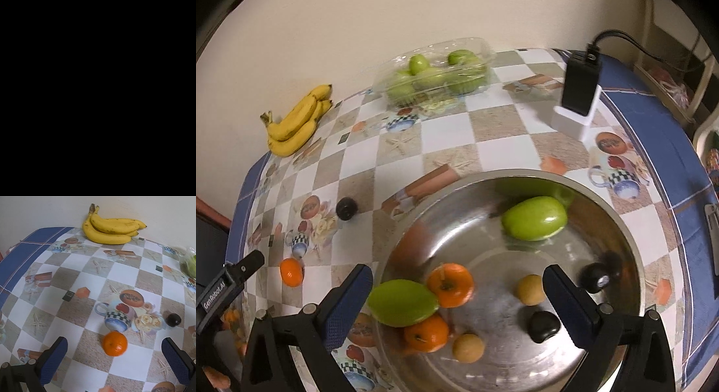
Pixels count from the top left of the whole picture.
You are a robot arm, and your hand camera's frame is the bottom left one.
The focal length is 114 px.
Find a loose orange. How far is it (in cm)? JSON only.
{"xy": [114, 343], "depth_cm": 15.9}
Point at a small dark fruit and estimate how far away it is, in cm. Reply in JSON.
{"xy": [173, 320], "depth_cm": 19.8}
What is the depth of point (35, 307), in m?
0.207
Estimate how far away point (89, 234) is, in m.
0.309
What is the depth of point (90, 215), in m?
0.287
